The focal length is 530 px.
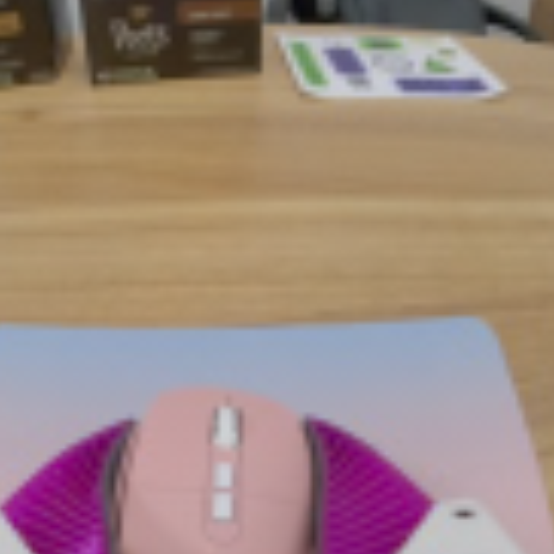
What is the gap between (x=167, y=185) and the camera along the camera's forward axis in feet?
1.095

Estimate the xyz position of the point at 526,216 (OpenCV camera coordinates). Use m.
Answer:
(0.169, -0.036, 0.329)

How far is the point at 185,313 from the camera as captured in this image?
0.865 feet

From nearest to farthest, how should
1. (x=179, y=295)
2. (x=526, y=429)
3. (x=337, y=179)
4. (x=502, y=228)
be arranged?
1. (x=526, y=429)
2. (x=179, y=295)
3. (x=502, y=228)
4. (x=337, y=179)

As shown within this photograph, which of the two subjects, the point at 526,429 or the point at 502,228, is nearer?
the point at 526,429

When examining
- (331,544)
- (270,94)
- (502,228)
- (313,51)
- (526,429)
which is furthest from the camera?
(313,51)

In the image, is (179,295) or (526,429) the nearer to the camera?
(526,429)

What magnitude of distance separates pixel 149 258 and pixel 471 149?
0.255 meters

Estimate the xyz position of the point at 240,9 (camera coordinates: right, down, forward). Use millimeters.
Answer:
(-25, -218, 396)

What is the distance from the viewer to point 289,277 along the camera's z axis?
0.932 feet

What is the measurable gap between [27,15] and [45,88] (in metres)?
0.072

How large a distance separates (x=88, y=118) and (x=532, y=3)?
138.8cm

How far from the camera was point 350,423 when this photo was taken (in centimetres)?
22.5

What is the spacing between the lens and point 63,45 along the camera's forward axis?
0.443 m

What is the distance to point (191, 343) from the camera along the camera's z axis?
0.250 meters

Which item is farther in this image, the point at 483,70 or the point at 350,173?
the point at 483,70

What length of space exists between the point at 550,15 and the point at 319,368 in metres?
1.382

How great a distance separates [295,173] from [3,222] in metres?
0.193

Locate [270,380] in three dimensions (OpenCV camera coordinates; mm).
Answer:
(-2, 47, 238)

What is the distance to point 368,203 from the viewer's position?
33.0 cm

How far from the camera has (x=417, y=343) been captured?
0.255 metres

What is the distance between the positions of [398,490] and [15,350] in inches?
7.83

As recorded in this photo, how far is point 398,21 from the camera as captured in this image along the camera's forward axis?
99.0 cm
